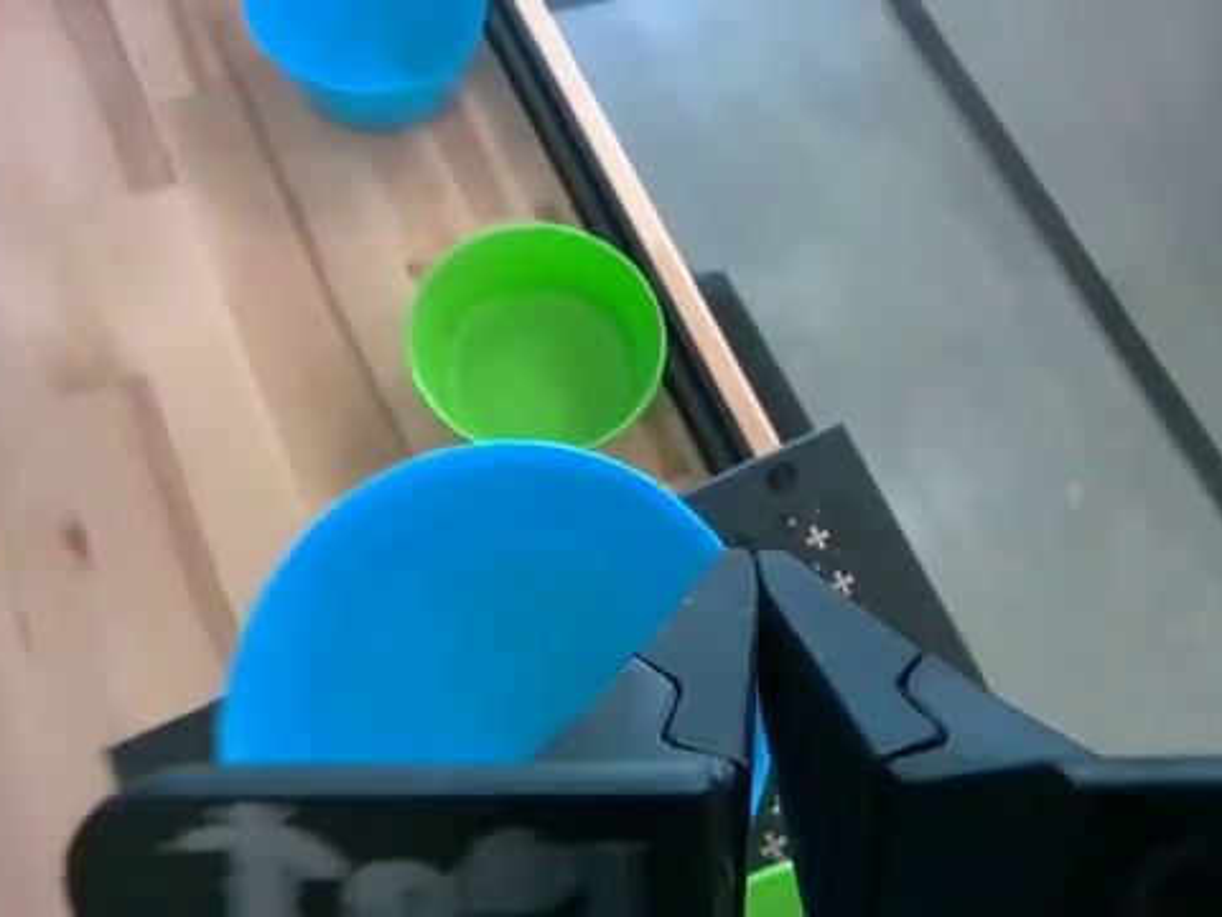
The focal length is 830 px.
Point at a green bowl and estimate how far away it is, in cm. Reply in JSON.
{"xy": [535, 319], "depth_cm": 43.1}
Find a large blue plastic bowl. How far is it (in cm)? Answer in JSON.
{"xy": [378, 54], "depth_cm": 46.7}
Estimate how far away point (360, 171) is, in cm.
44.4
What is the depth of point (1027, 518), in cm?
142.8
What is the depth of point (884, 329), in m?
1.493
